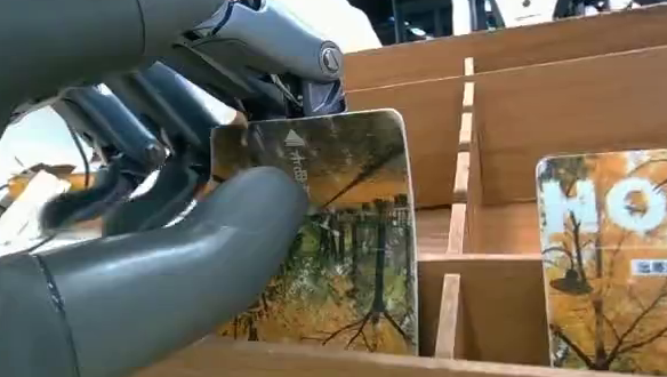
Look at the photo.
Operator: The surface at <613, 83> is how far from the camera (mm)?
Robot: 190 millimeters
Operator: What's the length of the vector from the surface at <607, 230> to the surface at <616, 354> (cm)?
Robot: 2.5 centimeters
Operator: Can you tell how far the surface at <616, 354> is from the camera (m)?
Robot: 0.099 meters
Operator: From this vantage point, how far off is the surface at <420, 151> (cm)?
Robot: 21.9 centimeters
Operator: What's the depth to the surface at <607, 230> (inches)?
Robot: 3.7 inches
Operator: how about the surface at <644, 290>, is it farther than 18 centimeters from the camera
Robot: Nope
